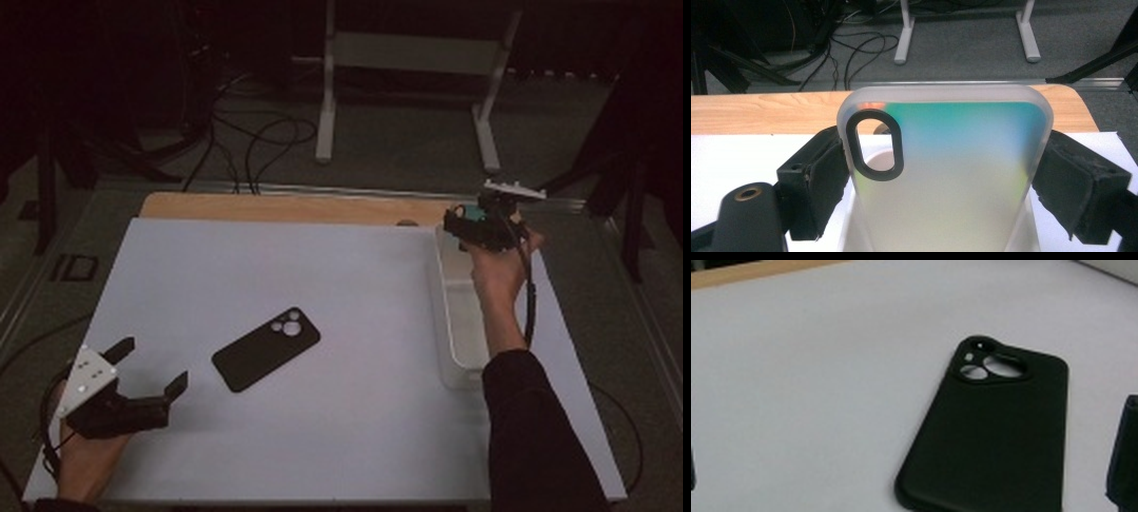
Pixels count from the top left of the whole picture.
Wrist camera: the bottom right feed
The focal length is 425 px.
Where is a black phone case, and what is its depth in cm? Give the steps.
Location: (988, 442)
Opposite edges: (927, 413), (1061, 460)
Apparent size = sqrt((1061 - 927)^2 + (460 - 413)^2) = 142 px
Physical size ≈ 7.5 cm
Depth = focal length * physical size / apparent size = 425 * 7.5 / 142 = 22.4 cm
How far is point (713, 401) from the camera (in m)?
0.267
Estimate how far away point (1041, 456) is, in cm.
22.1
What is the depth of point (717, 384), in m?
0.282
